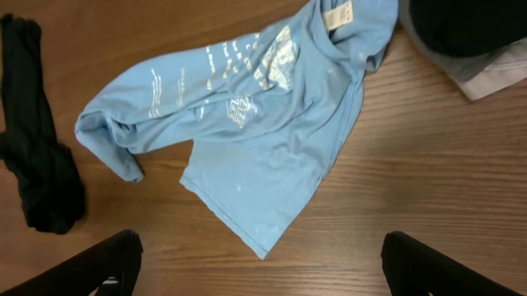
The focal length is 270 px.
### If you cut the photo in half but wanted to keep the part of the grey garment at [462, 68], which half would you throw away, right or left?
left

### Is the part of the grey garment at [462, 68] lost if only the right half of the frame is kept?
no

